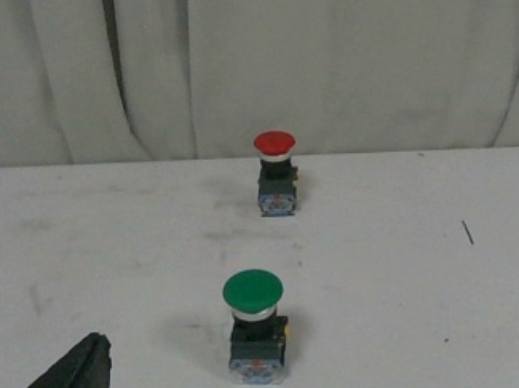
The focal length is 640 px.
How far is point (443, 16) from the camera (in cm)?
61.5
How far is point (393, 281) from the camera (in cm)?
52.1
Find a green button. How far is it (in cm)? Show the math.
Position in the image: (254, 289)
Edge pixels: (226, 299), (280, 281)
Span in pixels = sqrt((280 - 226)^2 + (299 - 281)^2) = 57 px
Actual span: about 3.6 cm
Depth = focal length * actual span / span in pixels = 640 * 3.6 / 57 = 40.4 cm
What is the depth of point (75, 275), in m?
0.543
